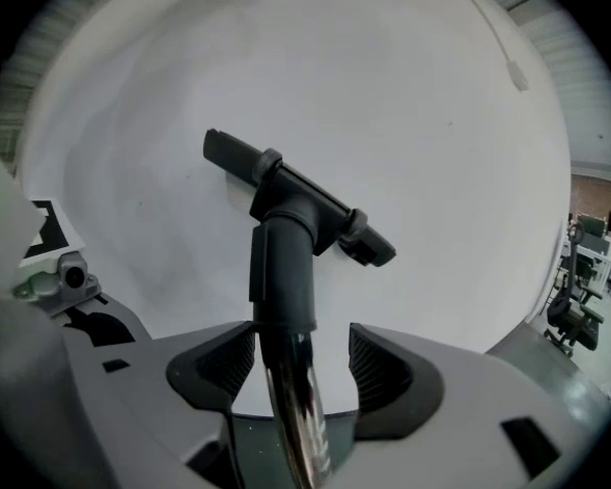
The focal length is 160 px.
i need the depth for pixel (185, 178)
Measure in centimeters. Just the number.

17.5

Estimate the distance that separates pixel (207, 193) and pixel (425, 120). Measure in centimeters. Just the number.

40.3

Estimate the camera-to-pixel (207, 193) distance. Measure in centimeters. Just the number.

18.5

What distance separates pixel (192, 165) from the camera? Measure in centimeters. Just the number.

17.3

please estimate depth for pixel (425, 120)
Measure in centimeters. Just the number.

21.0

